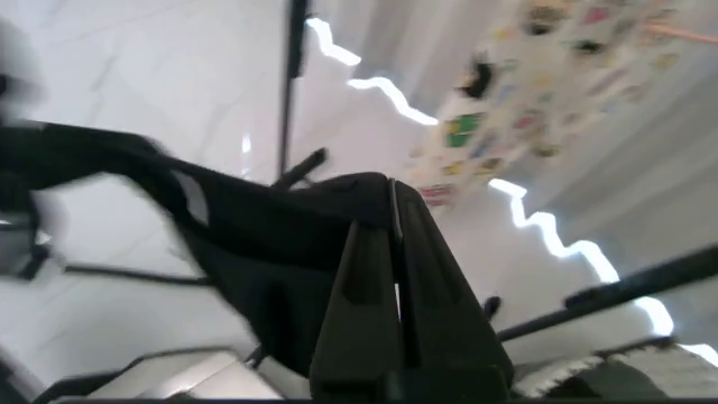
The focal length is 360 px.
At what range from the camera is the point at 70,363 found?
78.4 centimetres

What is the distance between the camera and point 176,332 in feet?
2.838

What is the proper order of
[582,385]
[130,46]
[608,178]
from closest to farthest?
[582,385]
[608,178]
[130,46]

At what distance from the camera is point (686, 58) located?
2.525 ft

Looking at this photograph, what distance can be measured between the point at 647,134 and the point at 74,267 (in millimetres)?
1458

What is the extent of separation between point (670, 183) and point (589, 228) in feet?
0.868

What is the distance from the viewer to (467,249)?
1.153 meters

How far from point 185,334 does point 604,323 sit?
1.221m

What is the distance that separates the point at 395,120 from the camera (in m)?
1.354

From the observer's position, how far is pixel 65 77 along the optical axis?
1140 millimetres

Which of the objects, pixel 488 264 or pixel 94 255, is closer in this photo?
pixel 94 255

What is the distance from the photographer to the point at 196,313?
2.941 feet

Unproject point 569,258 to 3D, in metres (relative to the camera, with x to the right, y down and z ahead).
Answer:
(0.718, 0.194, 1.210)

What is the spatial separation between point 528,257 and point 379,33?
0.926 meters

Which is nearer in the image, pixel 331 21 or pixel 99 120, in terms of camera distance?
pixel 99 120

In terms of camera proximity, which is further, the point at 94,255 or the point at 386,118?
the point at 386,118

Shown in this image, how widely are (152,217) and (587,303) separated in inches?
40.53

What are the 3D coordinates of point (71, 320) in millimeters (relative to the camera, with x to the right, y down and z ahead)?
(-656, 275, 824)

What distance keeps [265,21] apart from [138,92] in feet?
1.920

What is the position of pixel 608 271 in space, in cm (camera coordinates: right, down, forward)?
(83.7, 23.2, 118.8)

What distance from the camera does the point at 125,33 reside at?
1.280 meters

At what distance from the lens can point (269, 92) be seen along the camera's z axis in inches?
50.92

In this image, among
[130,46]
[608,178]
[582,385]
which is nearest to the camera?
[582,385]
